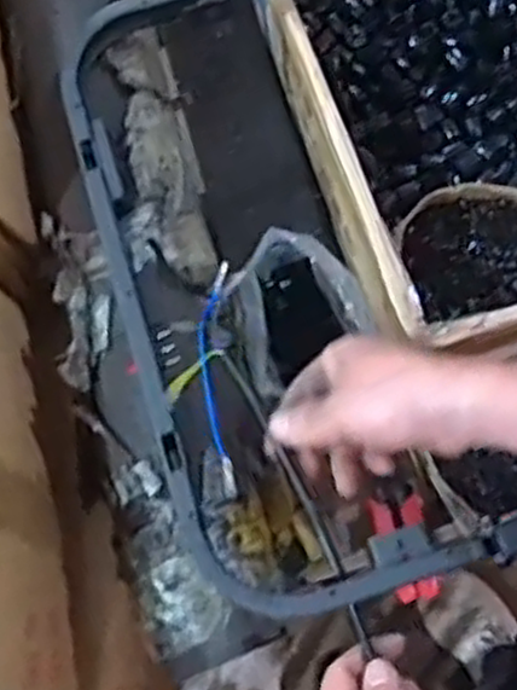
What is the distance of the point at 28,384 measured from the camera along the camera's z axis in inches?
28.63

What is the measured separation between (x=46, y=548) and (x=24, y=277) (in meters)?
0.217

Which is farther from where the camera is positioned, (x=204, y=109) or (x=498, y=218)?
(x=204, y=109)

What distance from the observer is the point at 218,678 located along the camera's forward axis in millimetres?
641

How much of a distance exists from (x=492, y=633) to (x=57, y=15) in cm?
106.4

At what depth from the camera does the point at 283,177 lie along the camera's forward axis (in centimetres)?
93.5

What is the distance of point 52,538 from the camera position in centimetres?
72.2

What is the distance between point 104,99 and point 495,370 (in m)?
0.388

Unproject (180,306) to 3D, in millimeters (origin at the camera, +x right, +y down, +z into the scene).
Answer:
(-60, -31, 685)

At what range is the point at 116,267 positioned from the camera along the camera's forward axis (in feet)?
2.135

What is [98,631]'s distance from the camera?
80.4cm

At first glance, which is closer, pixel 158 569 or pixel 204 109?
pixel 158 569

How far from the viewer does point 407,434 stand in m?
0.543

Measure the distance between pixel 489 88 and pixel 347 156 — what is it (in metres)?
0.226

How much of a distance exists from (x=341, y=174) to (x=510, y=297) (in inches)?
7.73

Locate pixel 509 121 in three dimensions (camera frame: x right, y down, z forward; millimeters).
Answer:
(249, -222, 852)

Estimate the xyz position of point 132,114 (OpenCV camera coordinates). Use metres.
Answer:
(-0.102, -0.187, 0.702)

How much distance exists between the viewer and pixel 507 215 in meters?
0.806

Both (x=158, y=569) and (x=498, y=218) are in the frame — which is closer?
(x=158, y=569)

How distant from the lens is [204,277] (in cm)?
70.4

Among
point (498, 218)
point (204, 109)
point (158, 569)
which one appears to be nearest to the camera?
point (158, 569)

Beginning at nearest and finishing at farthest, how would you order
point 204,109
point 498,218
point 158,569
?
point 158,569, point 498,218, point 204,109

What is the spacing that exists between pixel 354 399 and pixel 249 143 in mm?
469
